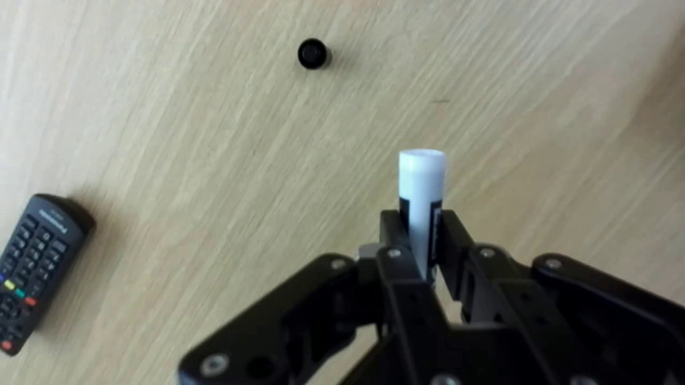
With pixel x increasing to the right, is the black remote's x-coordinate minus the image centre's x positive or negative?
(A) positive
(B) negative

B

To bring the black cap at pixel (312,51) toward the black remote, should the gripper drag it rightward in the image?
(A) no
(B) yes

A

